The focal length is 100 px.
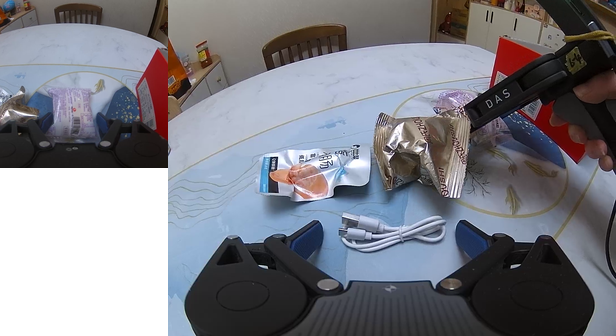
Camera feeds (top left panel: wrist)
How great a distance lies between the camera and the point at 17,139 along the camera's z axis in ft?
0.157

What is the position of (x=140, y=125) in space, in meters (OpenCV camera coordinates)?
(0.050, 0.035, 0.076)

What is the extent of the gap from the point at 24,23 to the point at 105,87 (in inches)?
36.42

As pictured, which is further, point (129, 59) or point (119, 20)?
point (119, 20)

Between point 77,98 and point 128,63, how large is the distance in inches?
7.93

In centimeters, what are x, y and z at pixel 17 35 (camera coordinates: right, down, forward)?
(-31.4, -24.1, 37.8)

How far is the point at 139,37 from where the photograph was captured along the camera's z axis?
39.9 cm

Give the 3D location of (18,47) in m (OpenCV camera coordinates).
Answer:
(-0.238, -0.141, 0.307)

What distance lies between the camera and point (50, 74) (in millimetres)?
227

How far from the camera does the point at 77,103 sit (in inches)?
5.18

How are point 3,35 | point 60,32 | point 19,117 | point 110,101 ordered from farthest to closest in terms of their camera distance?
point 3,35 → point 60,32 → point 110,101 → point 19,117

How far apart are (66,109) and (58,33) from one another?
0.343 metres

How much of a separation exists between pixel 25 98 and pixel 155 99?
23.8 centimetres

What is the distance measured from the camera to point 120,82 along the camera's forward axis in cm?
22.3

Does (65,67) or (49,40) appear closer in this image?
(65,67)

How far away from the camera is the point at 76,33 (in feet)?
1.180

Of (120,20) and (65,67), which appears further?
(120,20)

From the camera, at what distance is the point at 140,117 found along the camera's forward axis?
0.171 m

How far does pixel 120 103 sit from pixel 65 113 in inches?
4.55

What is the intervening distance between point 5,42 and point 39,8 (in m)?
0.777

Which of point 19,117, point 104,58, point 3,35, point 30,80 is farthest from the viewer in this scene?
point 3,35

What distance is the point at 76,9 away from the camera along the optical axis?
31.33 inches

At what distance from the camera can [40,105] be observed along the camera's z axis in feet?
0.587
